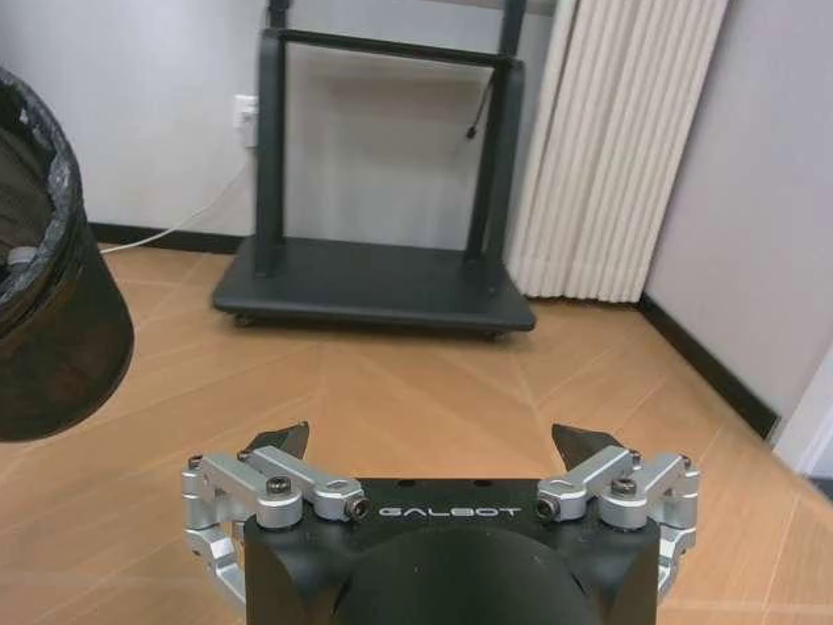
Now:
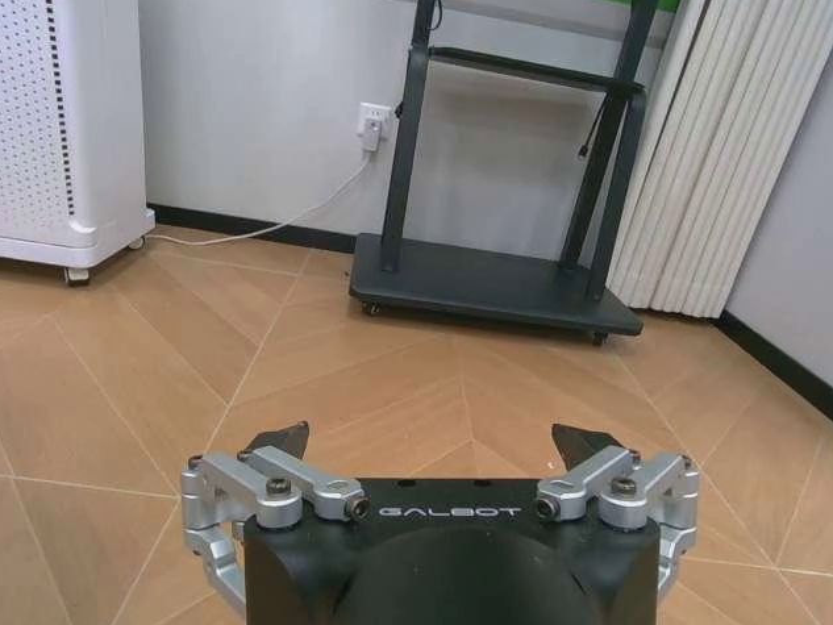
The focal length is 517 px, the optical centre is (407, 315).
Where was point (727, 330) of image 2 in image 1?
[647, 314]
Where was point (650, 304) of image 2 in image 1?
[563, 292]
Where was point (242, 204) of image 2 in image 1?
[125, 212]
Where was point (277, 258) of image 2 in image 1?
[159, 268]
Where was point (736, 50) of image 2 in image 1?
[622, 13]
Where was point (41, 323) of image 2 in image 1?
out of view
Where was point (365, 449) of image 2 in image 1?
[173, 489]
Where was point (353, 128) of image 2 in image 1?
[228, 123]
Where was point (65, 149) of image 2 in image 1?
out of view
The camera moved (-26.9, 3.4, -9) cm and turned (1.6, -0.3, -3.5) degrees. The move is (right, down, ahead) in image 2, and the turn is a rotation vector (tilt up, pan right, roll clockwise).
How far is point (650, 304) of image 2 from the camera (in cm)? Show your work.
Same point in image 1: (563, 292)
Lens distortion: small
Without the rotation = (563, 292) rotated by (-1.6, 0.3, 3.5) degrees = (567, 316)
Parallax in x = 567 - 650 = -83 px
Pixels from centre = 567 - 407 = 160 px
Depth = (focal length · move right - pixels from centre · move ahead) / parallax = (517 · (-26.9) - 160 · (-9)) / (-83) = (-13907.3 - (-1440)) / (-83) = -12467.3 / (-83) = 150.2 cm
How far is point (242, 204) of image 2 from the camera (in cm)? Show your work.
Same point in image 1: (125, 212)
Lens distortion: small
Without the rotation = (125, 212) rotated by (-1.6, 0.3, 3.5) degrees = (136, 210)
Parallax in x = 136 - 242 = -106 px
Pixels from centre = 136 - 407 = -271 px
Depth = (focal length · move right - pixels from centre · move ahead) / parallax = (517 · (-26.9) - (-271) · (-9)) / (-106) = (-13907.3 - 2439) / (-106) = -16346.3 / (-106) = 154.2 cm
